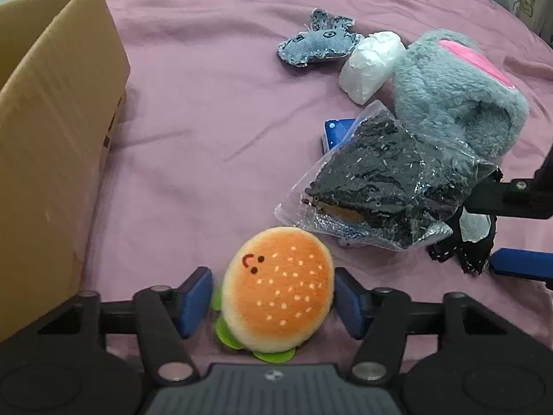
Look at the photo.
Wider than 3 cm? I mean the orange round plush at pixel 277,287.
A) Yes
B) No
A
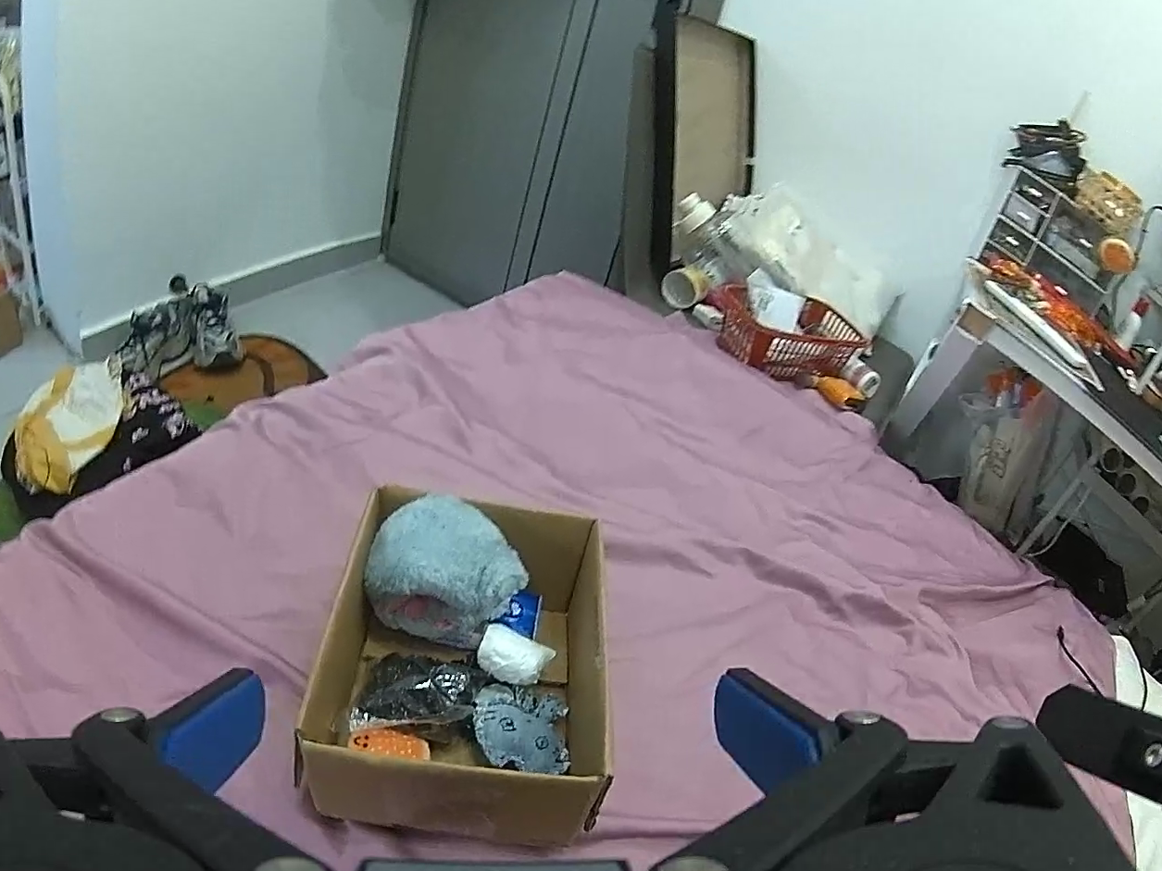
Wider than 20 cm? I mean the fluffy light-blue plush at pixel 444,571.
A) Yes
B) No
B
